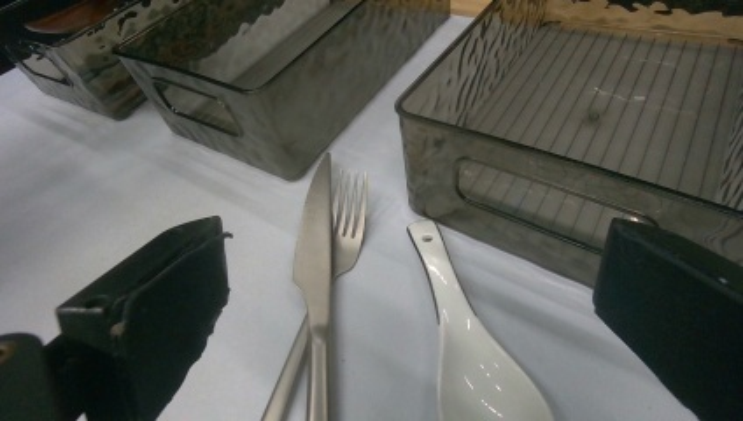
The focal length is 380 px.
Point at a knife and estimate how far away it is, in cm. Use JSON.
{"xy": [312, 251], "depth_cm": 21.7}
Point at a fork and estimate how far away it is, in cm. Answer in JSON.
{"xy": [351, 188], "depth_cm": 25.8}
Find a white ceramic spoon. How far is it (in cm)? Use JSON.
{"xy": [488, 390], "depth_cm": 16.1}
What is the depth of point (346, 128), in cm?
29.7
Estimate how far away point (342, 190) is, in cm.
25.8
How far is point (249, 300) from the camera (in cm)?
21.7
